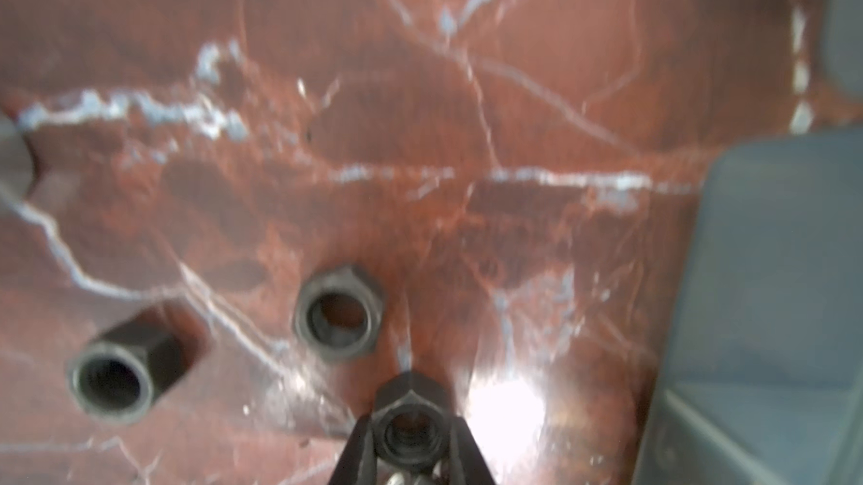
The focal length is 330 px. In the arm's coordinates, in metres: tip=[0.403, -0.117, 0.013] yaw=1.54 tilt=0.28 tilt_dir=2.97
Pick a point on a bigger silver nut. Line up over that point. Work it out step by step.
Bigger silver nut: at (421, 449)
Going straight down, the gripper lands at: (415, 440)
Offset right in the picture ≈ 0.001 m
Offset up in the picture ≈ 0.004 m
Picture right, in the arm's axes = (cos(yaw), sin(yaw)) = (cos(1.54), sin(1.54)) = (0.031, 1.000)
Picture up, in the arm's axes = (-sin(yaw), cos(yaw)) = (-1.000, 0.031)
Move = offset right × picture right + offset up × picture up = 0.001 × (0.031, 1.000) + 0.004 × (-1.000, 0.031) = (-0.004, 0.001) m
Target = tip + move = (0.403, -0.117) + (-0.004, 0.001) = (0.399, -0.116) m
Length of the move = √((-0.004)² + 0.001²) = 0.004 m
Already lined up (within 0.02 m)? 0.004 < 0.02, so yes
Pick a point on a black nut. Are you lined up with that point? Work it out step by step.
Black nut: at (331, 304)
Going straight down, the gripper lands at: (415, 440)
Offset right in the picture ≈ -0.023 m
Offset up in the picture ≈ 0.038 m
Picture right, in the arm's axes = (cos(yaw), sin(yaw)) = (cos(1.54), sin(1.54)) = (0.031, 1.000)
Picture up, in the arm's axes = (-sin(yaw), cos(yaw)) = (-1.000, 0.031)
Move = offset right × picture right + offset up × picture up = -0.023 × (0.031, 1.000) + 0.038 × (-1.000, 0.031) = (-0.039, -0.022) m
Target = tip + move = (0.403, -0.117) + (-0.039, -0.022) = (0.364, -0.139) m
Length of the move = √((-0.039)² + (-0.022)²) = 0.045 m
Lined up (within 0.02 m)? 0.045 ≥ 0.02, so no
